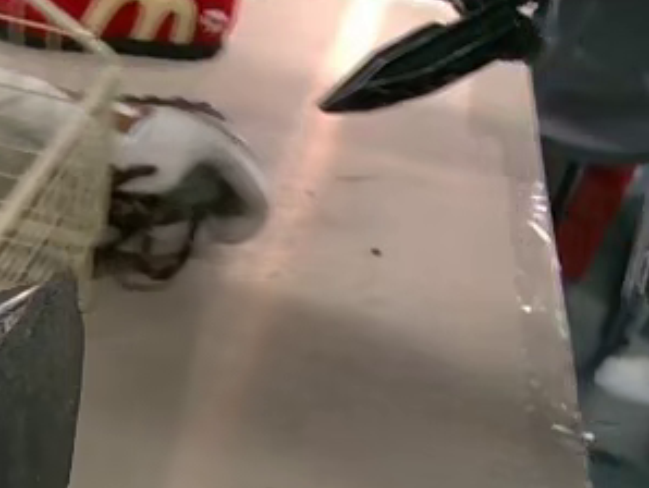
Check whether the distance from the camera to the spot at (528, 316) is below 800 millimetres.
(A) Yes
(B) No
(A)
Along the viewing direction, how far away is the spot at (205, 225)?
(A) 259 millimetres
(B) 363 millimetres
(B)
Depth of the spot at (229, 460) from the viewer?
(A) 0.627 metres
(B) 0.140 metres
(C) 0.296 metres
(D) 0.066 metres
(C)
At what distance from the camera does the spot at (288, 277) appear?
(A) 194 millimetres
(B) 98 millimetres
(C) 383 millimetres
(C)
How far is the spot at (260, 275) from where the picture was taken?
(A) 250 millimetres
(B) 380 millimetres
(B)
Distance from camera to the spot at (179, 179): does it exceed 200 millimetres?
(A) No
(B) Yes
(B)
